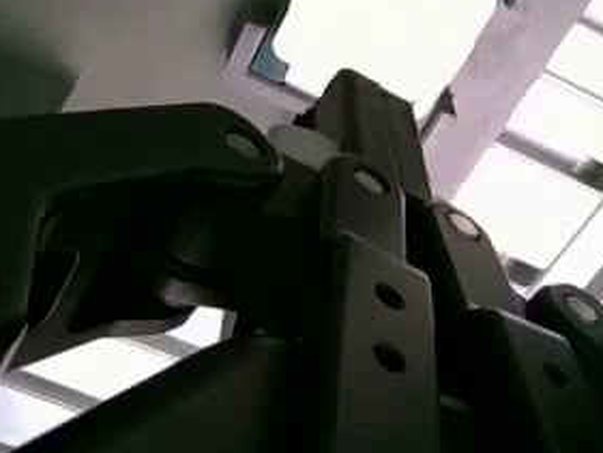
**Distance, the surface at (430, 348) to the surface at (247, 41)? (Unit: centimeters) A rough figure will do.**
Approximately 13 centimeters.

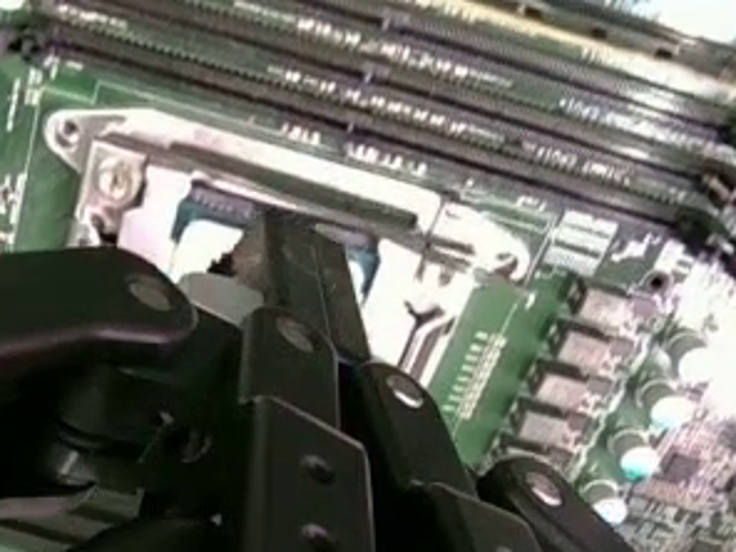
**Distance, the surface at (625, 115) to the surface at (200, 190)? (Unit: centimeters) A rough figure will do.**
Approximately 8 centimeters.

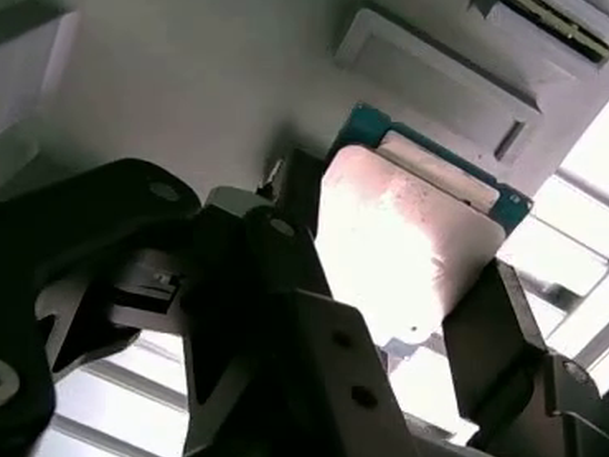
**Distance, the surface at (382, 43) to the surface at (180, 271)? (Unit: centimeters) A rough figure will do.**
Approximately 9 centimeters.

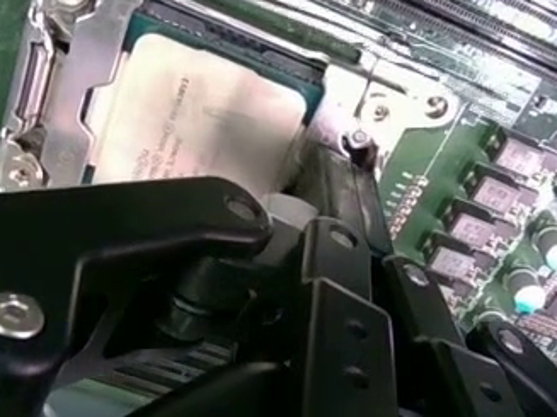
**Distance, the surface at (404, 228) to the surface at (351, 193)? (Unit: centimeters) A rough figure will do.**
Approximately 3 centimeters.

